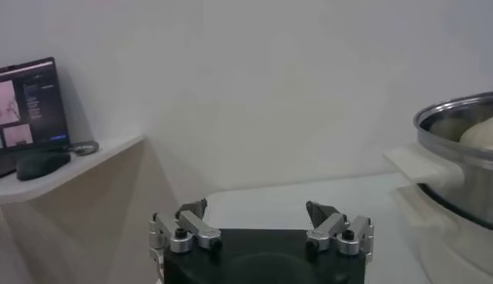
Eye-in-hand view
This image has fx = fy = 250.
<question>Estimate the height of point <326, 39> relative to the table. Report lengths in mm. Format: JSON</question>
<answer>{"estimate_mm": 340}</answer>
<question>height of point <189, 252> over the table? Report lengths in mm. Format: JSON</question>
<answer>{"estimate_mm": 257}</answer>
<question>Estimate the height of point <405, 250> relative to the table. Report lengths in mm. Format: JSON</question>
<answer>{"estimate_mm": 0}</answer>
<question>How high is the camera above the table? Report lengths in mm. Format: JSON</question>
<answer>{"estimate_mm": 336}</answer>
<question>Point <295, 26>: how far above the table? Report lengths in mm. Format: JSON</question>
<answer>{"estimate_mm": 385}</answer>
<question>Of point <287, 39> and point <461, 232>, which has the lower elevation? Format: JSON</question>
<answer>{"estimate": "point <461, 232>"}</answer>
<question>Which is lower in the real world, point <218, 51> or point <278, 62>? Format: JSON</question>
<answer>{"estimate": "point <278, 62>"}</answer>
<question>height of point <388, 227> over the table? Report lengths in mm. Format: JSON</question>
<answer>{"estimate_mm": 0}</answer>
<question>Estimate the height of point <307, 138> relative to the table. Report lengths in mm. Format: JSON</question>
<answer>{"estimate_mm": 115}</answer>
